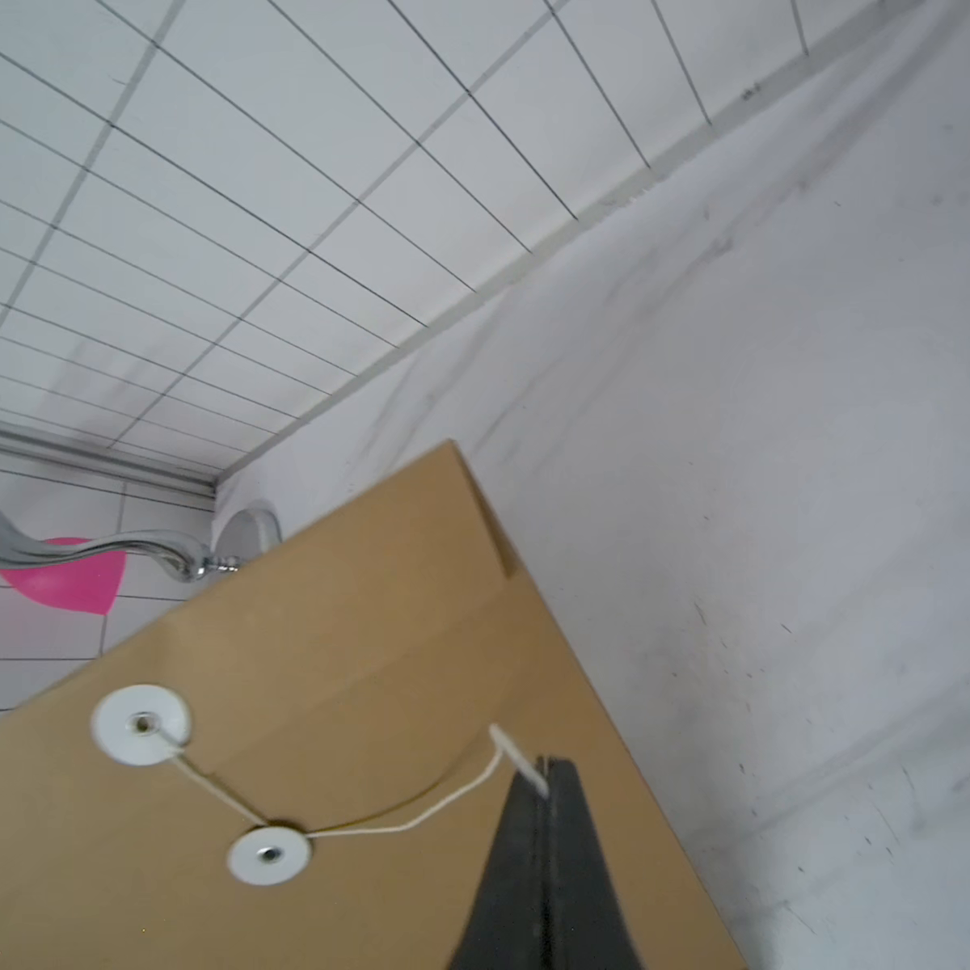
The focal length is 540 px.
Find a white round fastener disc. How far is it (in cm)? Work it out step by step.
Location: (141, 719)
Opposite edges: (92, 730), (190, 719)
Span in pixels = √((190 − 92)² + (730 − 719)²) = 99 px
True span ≈ 2.9 cm
Distance = focal length × true span ÷ span in pixels = 540 × 2.9 ÷ 99 = 15.8 cm
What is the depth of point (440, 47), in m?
0.370
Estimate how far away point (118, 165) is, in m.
0.423
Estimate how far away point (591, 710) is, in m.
0.182
